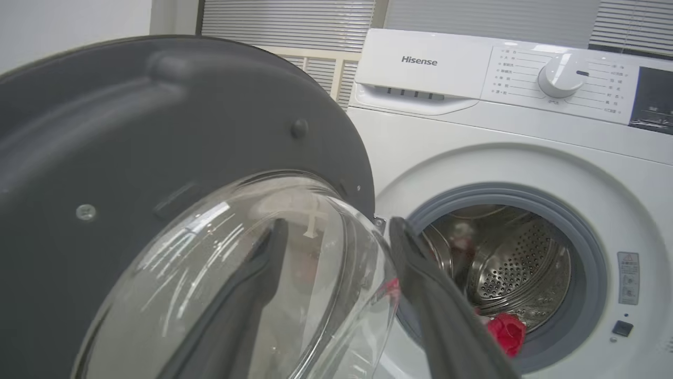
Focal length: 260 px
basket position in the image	Can't see any basket
range to the surface at <453, 66> (centimetres)	38.6
the surface at <454, 222> depth value (centimetres)	78.0
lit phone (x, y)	Not in view
range the washing machine at pixel <473, 131> to the surface at <615, 111> (centimetres)	18.0
